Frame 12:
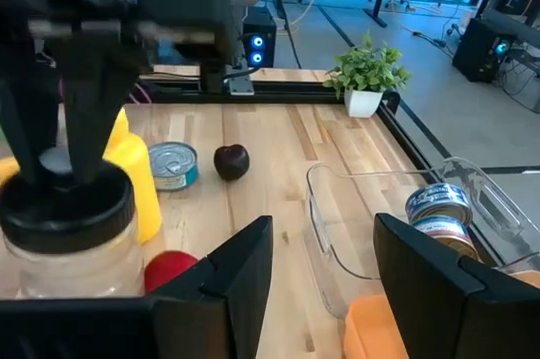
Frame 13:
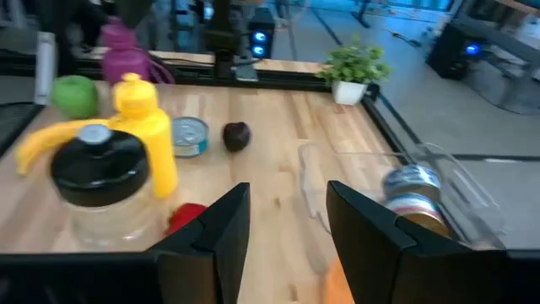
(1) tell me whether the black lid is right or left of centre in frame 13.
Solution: left
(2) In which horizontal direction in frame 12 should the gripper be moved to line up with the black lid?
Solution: left
